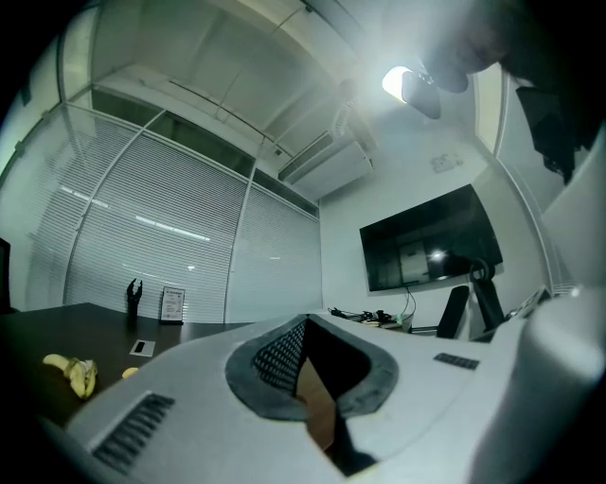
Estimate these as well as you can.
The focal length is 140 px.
What's the distance from my viewpoint to the spot at pixel (336, 236) (centimeters)?
The picture puts the spot at pixel (336, 236) at a depth of 206 cm.

I'd like the distance from the camera to the spot at pixel (237, 256). (Unit: centimeters)
From the lens, the spot at pixel (237, 256) is about 123 cm away.

The spot at pixel (402, 322) is how far from the camera (centimeters)?
Seen from the camera, the spot at pixel (402, 322) lies at a depth of 88 cm.

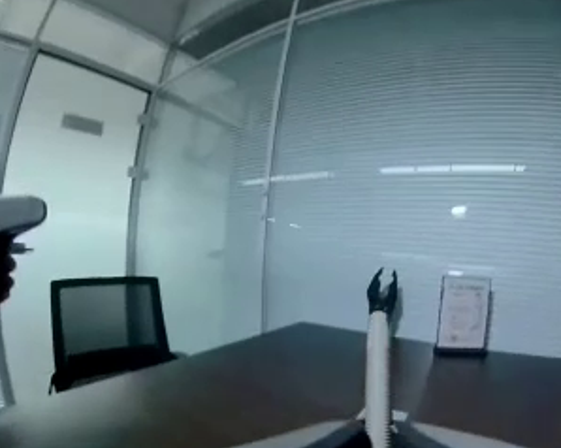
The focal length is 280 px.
What's the distance from my viewpoint to the spot at pixel (351, 149) (centimeters)?
The picture puts the spot at pixel (351, 149) at a depth of 109 cm.

I'd like the distance from the camera to the spot at pixel (309, 80). (Unit: centimeters)
From the lens, the spot at pixel (309, 80) is about 128 cm away.

The spot at pixel (272, 123) is how far from the camera (centimeters)?
Seen from the camera, the spot at pixel (272, 123) lies at a depth of 136 cm.

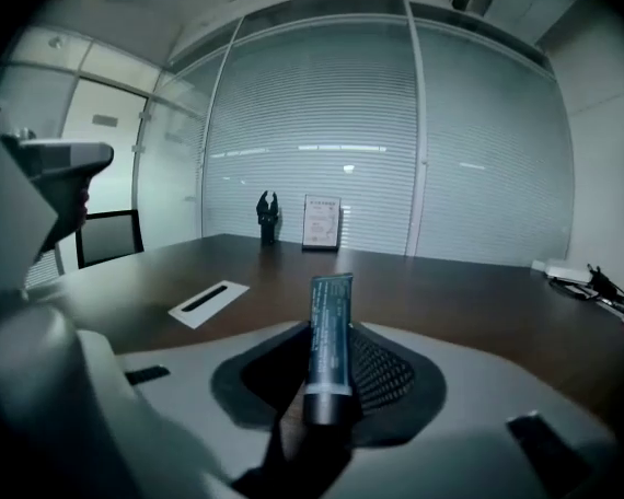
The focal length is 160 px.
What's the distance from my viewpoint to the card at (209, 300) (centimeters)?
The picture puts the card at (209, 300) at a depth of 30 cm.

I'd like the distance from the camera to the spot at pixel (254, 161). (Unit: centimeters)
From the lens, the spot at pixel (254, 161) is about 83 cm away.

The spot at pixel (468, 242) is how far from the camera (centimeters)?
Seen from the camera, the spot at pixel (468, 242) lies at a depth of 60 cm.

